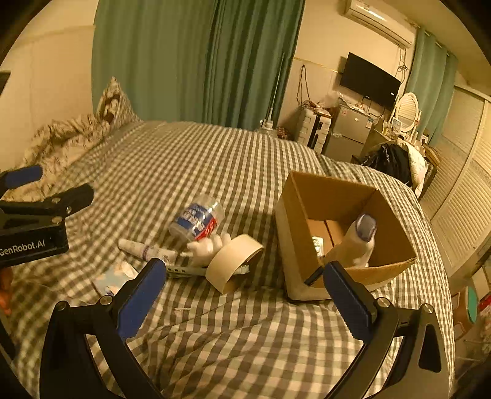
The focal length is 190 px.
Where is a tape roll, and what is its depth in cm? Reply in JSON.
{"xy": [242, 249], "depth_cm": 22.1}
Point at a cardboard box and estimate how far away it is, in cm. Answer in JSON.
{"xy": [312, 205], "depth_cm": 36.1}
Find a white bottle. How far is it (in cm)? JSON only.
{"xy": [353, 251], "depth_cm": 22.2}
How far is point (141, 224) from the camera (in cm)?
32.3
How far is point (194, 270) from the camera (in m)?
0.244
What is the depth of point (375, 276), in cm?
20.1
